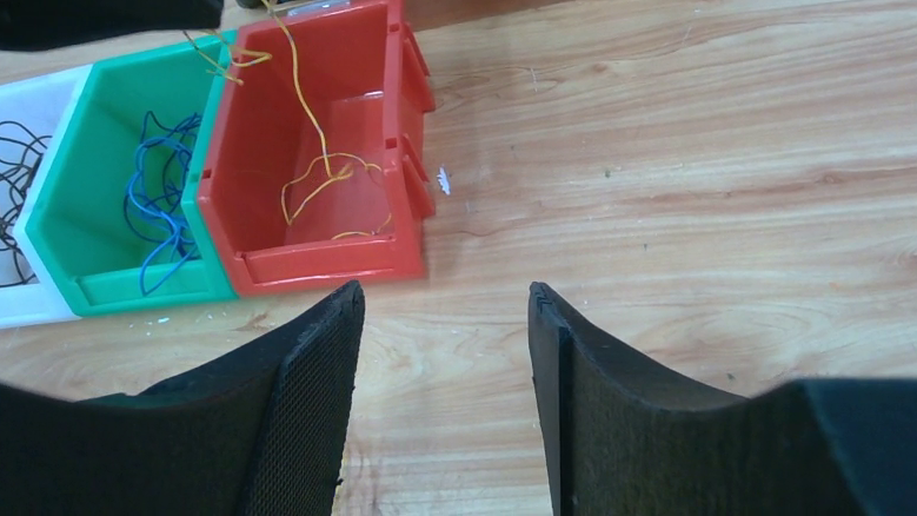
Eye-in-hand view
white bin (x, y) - (x=14, y=305)
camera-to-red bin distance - 294 millimetres
